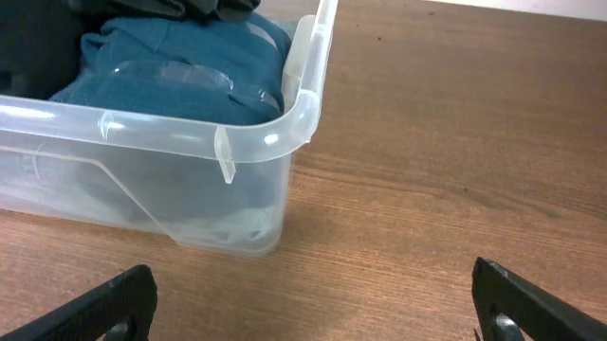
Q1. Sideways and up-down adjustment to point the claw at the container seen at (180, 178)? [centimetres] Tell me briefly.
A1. About 6.1 centimetres left and 0.3 centimetres up.

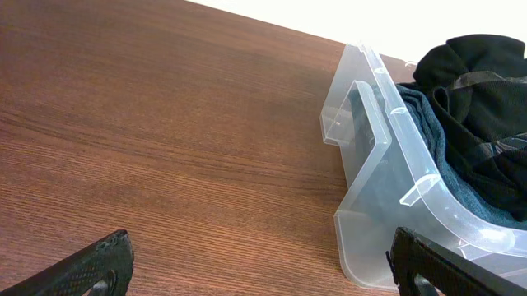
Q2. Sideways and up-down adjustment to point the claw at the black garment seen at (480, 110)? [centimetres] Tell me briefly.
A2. About 19.0 centimetres right and 0.0 centimetres up.

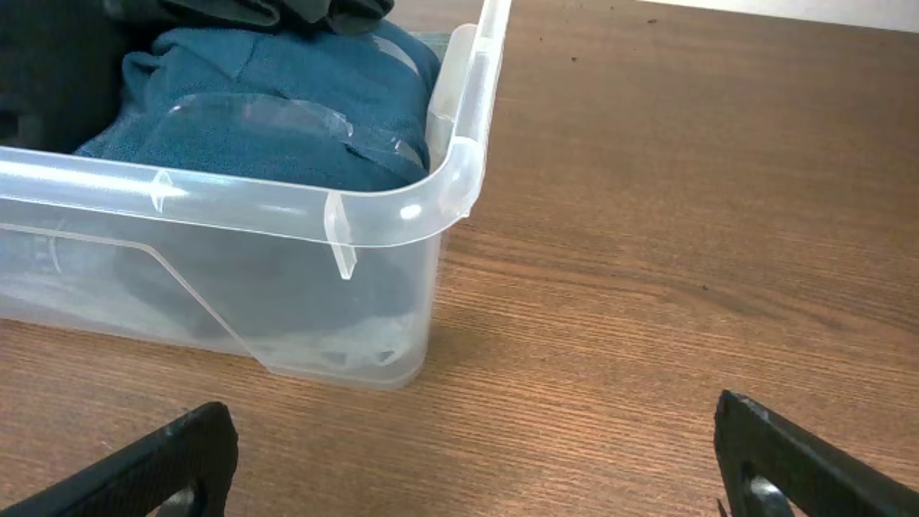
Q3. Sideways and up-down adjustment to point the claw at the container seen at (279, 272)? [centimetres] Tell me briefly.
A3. About 5.9 centimetres left and 0.2 centimetres up.

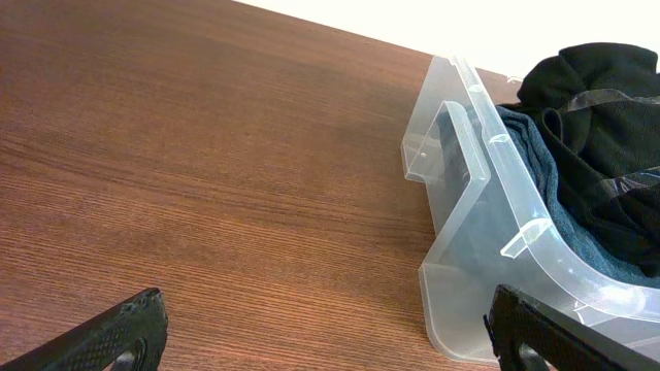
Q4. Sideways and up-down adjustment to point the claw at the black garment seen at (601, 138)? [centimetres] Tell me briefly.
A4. About 19.0 centimetres right and 0.0 centimetres up.

